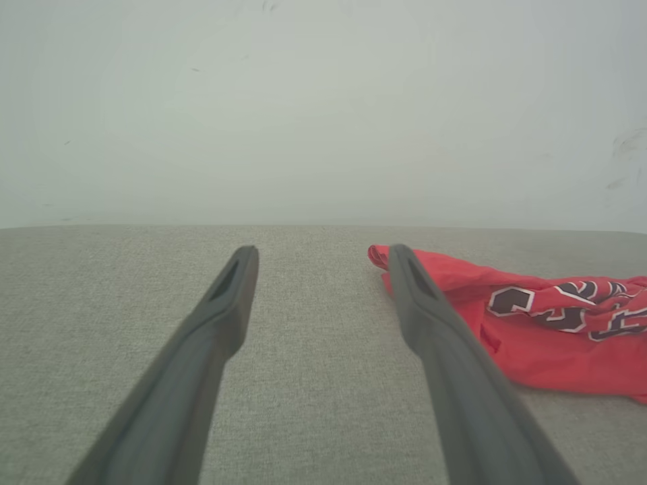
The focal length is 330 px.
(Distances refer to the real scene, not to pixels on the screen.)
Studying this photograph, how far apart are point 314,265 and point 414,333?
267 mm

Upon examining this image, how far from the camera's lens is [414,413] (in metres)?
0.211

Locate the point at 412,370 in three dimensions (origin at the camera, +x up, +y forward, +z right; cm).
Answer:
(-9.2, 23.8, 6.4)

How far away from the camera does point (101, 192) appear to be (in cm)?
57.4

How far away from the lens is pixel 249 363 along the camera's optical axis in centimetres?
23.5

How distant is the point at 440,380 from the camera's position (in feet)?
0.224

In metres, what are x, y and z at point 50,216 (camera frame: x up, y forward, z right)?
(0.046, 0.587, -0.489)

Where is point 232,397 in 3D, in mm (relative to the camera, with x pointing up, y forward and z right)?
(-99, 213, -58)

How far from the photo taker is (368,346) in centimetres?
25.4

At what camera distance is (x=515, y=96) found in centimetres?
56.4

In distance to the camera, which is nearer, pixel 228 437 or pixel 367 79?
pixel 228 437

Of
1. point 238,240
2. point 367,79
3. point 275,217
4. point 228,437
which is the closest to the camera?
point 228,437

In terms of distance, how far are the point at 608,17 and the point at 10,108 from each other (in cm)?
99.0

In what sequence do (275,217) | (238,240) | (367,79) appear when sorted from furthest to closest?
(275,217) > (367,79) > (238,240)

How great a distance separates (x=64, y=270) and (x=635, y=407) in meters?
0.491

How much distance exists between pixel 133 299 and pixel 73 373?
75 millimetres

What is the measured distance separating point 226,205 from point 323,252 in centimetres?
30.6

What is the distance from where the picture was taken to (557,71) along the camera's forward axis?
1.802 ft

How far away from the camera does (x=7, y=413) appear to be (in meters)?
0.194

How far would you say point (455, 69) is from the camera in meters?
0.531

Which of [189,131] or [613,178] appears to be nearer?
[189,131]

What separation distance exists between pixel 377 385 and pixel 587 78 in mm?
688
